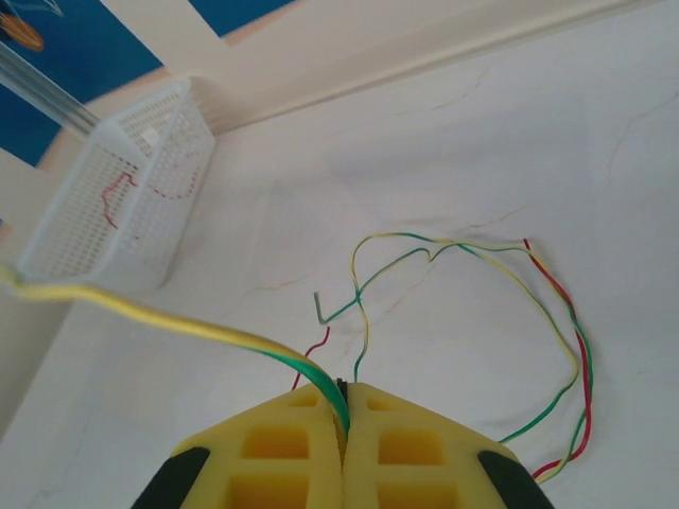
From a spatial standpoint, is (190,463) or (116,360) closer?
(190,463)

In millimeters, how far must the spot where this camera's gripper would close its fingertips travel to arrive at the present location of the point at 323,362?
298

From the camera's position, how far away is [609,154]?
13.27 inches

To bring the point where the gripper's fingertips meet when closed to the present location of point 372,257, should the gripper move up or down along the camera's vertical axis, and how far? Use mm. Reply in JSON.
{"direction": "up", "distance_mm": 31}

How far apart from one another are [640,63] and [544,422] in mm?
320

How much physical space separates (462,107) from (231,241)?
0.322 metres

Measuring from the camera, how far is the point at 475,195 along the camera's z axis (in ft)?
1.263

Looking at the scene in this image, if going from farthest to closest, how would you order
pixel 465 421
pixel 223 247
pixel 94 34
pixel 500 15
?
pixel 94 34
pixel 223 247
pixel 500 15
pixel 465 421

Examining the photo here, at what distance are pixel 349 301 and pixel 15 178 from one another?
65.8 cm

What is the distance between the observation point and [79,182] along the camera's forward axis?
0.695m

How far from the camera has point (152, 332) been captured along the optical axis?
540 millimetres

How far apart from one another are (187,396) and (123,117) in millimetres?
517

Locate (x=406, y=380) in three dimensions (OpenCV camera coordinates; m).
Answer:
(0.056, 0.101, 0.335)

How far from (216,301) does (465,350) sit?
0.303 meters

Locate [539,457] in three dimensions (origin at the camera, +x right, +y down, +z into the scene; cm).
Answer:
(13.0, 13.1, 26.5)

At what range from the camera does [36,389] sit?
2.036 feet

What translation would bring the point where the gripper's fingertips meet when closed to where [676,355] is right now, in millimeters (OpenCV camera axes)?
(207, 29, 160)

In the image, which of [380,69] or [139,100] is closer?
[380,69]

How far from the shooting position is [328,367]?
37.9 centimetres

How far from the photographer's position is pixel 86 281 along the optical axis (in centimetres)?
47.6

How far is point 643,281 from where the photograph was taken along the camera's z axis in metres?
0.282

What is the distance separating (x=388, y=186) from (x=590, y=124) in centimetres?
19.1

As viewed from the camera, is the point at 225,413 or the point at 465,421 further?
the point at 225,413

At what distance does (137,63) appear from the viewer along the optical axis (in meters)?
0.641

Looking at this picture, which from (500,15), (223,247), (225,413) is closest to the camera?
(225,413)

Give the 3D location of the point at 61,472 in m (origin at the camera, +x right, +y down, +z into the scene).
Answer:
(-0.335, 0.264, 0.500)

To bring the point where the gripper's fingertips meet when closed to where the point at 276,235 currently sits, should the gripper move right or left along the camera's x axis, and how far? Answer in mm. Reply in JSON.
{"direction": "left", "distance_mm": 75}
